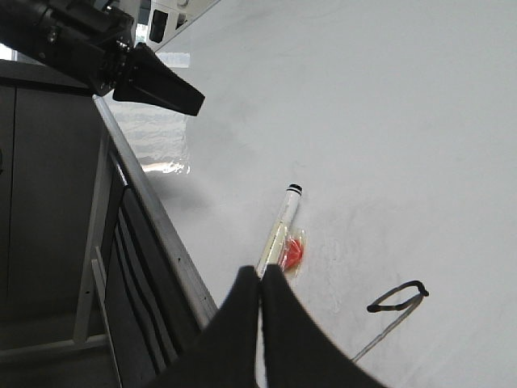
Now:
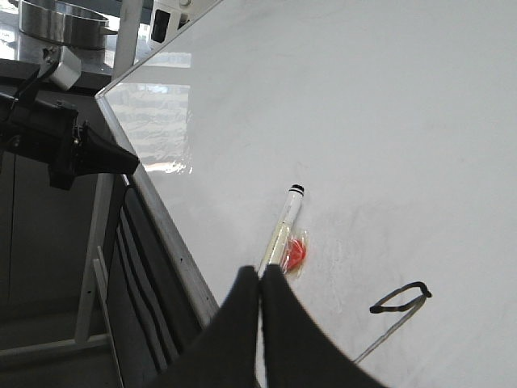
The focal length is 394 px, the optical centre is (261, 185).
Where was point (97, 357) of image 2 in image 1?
[96, 358]
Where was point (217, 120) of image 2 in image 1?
[215, 120]
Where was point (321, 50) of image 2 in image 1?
[319, 50]
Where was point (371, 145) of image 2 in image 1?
[369, 144]
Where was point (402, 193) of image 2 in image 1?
[399, 192]
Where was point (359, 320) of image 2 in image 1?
[356, 319]
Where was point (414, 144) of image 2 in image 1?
[411, 143]
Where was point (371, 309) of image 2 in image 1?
[369, 309]
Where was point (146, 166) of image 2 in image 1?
[144, 166]
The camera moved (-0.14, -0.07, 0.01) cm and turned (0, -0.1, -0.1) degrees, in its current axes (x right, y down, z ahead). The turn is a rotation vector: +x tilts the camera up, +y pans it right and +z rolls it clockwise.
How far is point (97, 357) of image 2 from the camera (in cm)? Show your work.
Match in image 1: (96, 358)
Lens distortion: small
With the camera's turn undone = (96, 358) rotated by (0, 0.1, 0.1) degrees = (97, 358)
Shift in y = 358 - 357 = 1 px, too small to triangulate
Depth ≈ 127.7 cm
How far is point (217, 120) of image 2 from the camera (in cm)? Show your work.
Match in image 1: (215, 120)
Lens distortion: small
With the camera's turn undone = (215, 120) rotated by (0, 0.1, 0.1) degrees = (216, 120)
Shift in x = 216 - 217 = -1 px, too small to triangulate
Depth ≈ 56.9 cm
